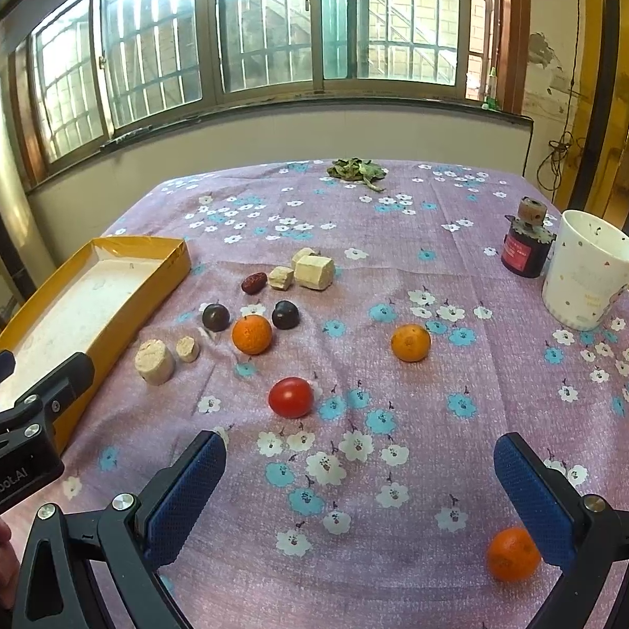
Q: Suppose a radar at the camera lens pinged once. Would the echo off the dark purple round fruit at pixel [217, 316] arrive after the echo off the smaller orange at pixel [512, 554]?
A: yes
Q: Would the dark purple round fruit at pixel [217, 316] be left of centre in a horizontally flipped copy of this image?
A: no
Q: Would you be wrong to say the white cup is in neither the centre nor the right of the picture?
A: yes
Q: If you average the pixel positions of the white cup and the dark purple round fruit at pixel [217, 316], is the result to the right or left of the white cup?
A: left
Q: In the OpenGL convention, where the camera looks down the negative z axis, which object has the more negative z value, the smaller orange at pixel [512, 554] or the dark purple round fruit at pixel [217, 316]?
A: the dark purple round fruit
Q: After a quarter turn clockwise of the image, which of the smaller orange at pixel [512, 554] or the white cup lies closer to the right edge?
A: the white cup
